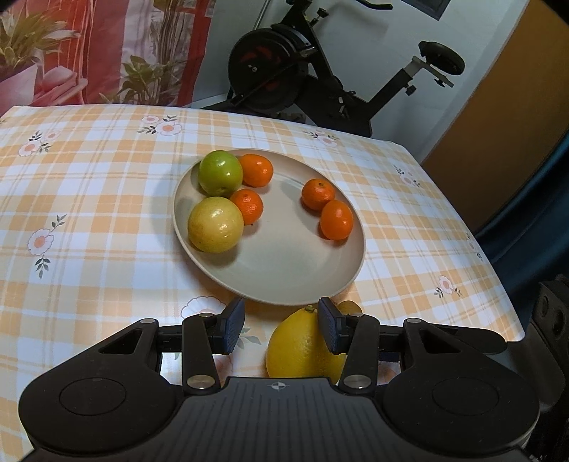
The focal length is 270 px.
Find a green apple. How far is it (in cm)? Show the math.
Position in the image: (220, 177)
Opposite edges: (198, 172), (242, 174)
Span in pixels = sqrt((242 - 198)^2 + (174 - 172)^2) = 44 px
True span ≈ 4.3 cm
Depth = focal length * true span / span in pixels = 270 * 4.3 / 44 = 26.4 cm
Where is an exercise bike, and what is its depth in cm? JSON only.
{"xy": [267, 68], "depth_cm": 110.8}
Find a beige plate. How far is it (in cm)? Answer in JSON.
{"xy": [281, 262], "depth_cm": 24.8}
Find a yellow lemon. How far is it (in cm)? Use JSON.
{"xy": [297, 352], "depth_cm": 14.3}
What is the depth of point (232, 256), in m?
0.233
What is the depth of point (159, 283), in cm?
19.9
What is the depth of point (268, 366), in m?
0.154
